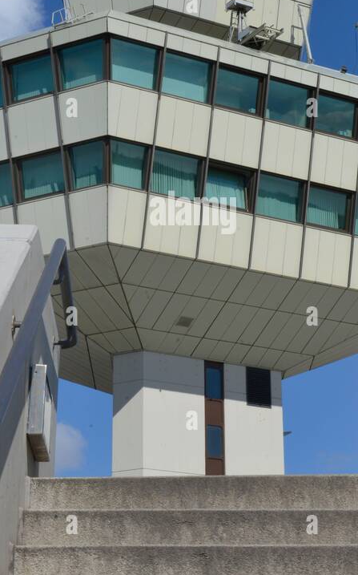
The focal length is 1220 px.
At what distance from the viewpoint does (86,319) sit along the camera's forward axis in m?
32.5

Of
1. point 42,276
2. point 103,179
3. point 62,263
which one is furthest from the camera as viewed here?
point 103,179

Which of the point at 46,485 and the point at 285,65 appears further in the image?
the point at 285,65

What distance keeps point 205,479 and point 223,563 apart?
0.86 metres

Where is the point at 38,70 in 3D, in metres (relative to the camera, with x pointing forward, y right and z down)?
(30.58, -3.52, -5.45)

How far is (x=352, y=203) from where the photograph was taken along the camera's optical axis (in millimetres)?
32491

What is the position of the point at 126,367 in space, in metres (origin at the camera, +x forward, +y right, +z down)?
(33.35, -1.42, 2.18)

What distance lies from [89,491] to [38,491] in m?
0.31

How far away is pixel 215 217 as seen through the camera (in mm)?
30874

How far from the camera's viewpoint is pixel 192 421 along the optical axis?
3306cm

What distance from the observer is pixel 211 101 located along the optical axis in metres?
30.7

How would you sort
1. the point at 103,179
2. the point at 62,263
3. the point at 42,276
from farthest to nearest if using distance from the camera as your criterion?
1. the point at 103,179
2. the point at 62,263
3. the point at 42,276

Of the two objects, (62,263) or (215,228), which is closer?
(62,263)

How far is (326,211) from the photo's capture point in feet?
106

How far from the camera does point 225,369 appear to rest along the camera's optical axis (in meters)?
34.6

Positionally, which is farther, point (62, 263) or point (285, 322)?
point (285, 322)

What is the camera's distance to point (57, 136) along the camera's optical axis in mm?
30123

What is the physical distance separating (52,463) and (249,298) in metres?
24.3

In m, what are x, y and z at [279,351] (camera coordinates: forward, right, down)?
(35.04, 2.89, 1.83)

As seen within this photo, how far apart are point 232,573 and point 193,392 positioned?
90.8 feet

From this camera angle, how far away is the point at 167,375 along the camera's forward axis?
3350cm

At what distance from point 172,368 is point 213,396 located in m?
1.50

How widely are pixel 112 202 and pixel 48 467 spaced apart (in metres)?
21.5
